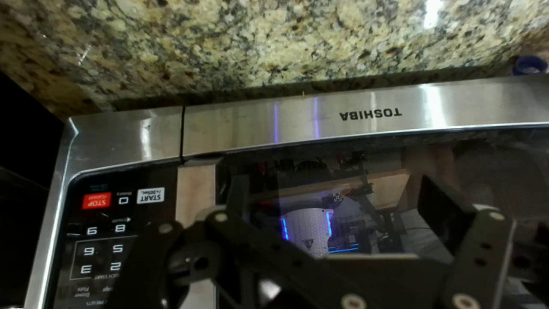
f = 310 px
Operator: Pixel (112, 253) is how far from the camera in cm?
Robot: 21.8cm
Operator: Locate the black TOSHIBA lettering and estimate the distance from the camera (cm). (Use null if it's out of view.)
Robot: (370, 115), 25.1cm
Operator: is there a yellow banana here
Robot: no
